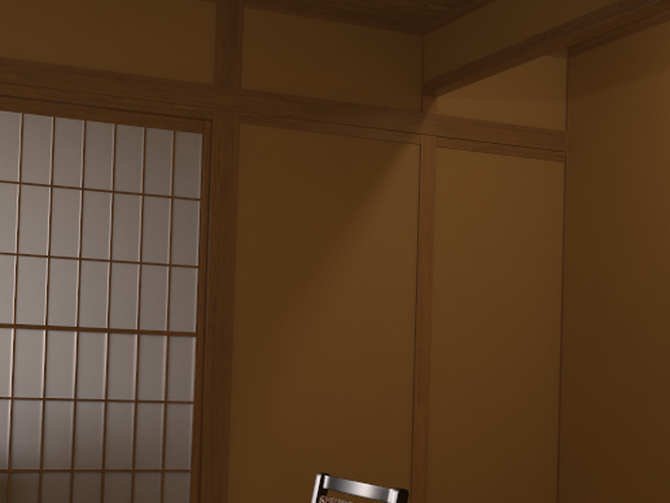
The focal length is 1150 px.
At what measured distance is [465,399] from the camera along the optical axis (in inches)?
218

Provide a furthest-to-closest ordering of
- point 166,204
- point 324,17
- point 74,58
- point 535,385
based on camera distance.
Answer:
1. point 166,204
2. point 535,385
3. point 324,17
4. point 74,58

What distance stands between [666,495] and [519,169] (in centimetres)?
170

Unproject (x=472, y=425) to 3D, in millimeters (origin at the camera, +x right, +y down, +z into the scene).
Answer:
(651, 832, 5529)

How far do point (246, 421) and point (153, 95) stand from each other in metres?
1.47

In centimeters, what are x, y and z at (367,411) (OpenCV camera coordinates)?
(15, 73, 528)

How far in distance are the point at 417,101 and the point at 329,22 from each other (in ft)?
1.85

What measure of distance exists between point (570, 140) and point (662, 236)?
0.83 m

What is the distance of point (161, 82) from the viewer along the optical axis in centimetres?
493

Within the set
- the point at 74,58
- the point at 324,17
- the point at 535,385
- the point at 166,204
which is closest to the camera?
the point at 74,58

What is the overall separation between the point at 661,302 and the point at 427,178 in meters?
1.18

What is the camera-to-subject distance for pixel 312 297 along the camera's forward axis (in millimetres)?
5198

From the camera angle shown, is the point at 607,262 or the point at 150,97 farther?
the point at 607,262

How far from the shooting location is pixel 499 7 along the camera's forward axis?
5.05m

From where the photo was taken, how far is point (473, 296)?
220 inches

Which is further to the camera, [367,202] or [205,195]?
[367,202]

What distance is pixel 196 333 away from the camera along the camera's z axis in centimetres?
494

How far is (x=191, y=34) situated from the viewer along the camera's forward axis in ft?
16.5

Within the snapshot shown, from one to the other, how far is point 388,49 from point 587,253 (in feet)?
4.48

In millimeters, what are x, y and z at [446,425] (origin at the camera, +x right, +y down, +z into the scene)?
(523, 823, 5465)

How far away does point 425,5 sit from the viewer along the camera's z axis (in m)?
5.29

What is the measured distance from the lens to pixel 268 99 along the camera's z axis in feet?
16.9
